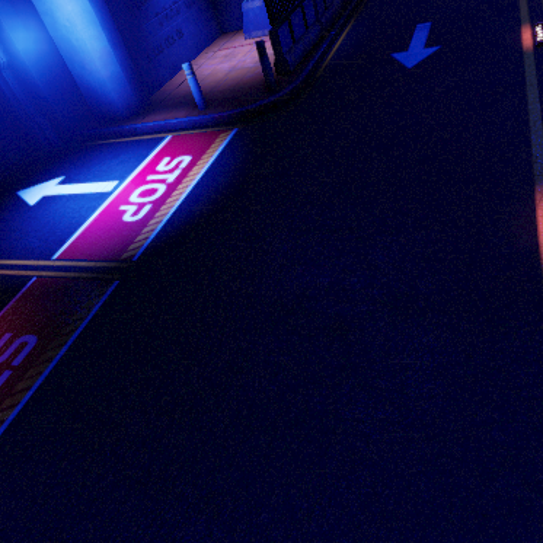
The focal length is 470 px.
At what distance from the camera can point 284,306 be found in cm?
569

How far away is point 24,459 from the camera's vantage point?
199 inches

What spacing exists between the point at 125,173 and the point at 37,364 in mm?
5088

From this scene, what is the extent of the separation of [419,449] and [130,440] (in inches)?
114

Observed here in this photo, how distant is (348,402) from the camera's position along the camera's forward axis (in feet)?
14.6

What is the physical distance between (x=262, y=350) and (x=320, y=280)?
1.22 meters

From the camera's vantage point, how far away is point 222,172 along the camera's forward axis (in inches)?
348

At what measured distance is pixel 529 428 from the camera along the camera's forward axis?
3.81 metres

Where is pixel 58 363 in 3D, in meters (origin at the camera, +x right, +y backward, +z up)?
(-2.74, -6.07, -1.19)

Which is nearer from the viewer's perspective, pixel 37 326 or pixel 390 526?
pixel 390 526

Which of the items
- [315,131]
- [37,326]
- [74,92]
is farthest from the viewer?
[74,92]

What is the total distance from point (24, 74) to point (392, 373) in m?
11.8

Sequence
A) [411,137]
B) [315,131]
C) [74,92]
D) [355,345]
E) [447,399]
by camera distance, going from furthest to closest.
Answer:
[74,92] > [315,131] > [411,137] > [355,345] > [447,399]

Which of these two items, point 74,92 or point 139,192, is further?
point 74,92

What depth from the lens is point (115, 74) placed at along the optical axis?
11.6 metres

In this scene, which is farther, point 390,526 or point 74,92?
point 74,92

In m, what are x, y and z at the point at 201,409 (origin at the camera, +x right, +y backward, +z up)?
(-0.73, -4.89, -1.45)

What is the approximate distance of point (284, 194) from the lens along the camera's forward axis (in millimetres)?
7640

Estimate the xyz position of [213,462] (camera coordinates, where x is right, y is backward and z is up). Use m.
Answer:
(-0.55, -4.40, -1.80)

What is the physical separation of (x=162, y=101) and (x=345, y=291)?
30.3 ft

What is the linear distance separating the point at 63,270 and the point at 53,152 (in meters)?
6.05

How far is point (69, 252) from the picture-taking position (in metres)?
8.17

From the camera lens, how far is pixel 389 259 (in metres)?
5.79
